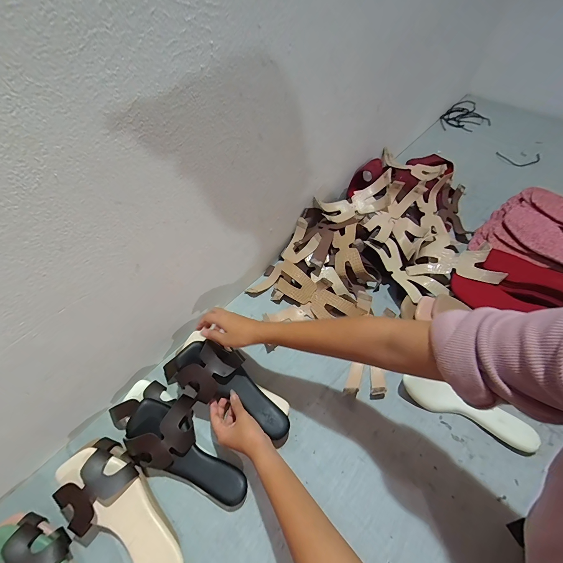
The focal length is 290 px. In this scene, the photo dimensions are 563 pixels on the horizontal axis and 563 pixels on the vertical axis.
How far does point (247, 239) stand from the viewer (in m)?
0.604

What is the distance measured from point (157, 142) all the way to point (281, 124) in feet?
0.736

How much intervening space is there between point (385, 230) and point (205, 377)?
53.9 cm

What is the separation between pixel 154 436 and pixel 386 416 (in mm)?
403

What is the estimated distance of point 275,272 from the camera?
71.0 centimetres

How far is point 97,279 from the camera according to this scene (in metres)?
0.392

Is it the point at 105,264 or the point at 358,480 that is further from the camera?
the point at 358,480

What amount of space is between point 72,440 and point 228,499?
1.041 feet

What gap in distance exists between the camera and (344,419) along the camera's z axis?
0.528m

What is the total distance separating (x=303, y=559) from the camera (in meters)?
0.310

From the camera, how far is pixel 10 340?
13.83 inches

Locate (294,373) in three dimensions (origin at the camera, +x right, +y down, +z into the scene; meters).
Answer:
(0.028, 0.193, 0.596)

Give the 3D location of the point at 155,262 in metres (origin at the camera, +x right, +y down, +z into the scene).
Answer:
(-0.199, -0.029, 0.449)

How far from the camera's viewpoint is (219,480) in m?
0.466

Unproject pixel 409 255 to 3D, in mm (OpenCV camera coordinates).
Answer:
(300, -60, 672)

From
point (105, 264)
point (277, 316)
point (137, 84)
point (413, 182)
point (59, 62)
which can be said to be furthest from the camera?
point (413, 182)

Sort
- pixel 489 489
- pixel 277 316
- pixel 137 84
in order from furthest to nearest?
pixel 277 316 > pixel 489 489 > pixel 137 84

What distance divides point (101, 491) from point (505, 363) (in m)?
0.570

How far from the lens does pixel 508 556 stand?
40.4 cm

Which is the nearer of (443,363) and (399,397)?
(443,363)

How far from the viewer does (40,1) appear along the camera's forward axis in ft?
0.726

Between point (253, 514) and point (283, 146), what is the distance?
62.4cm

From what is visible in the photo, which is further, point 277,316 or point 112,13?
point 277,316
